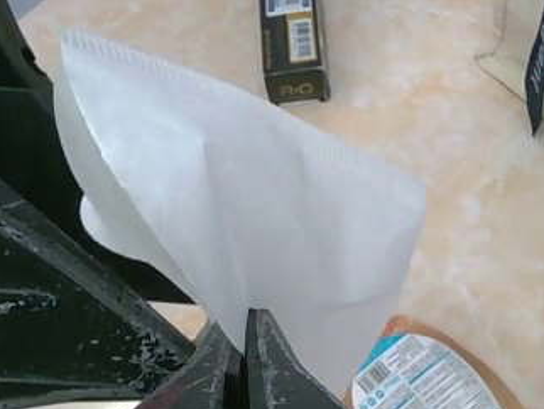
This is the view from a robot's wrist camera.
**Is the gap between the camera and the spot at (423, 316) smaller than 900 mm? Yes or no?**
yes

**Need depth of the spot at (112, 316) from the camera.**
I'd say 132 mm.

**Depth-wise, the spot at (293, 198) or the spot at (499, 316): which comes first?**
It looks like the spot at (293, 198) is nearer.

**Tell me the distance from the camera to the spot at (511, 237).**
I'd estimate 452 mm.

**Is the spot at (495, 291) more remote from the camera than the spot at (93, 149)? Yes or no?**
yes

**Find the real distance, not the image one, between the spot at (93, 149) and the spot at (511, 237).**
About 368 mm.

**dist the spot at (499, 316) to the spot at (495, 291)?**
Somewhere around 18 mm.

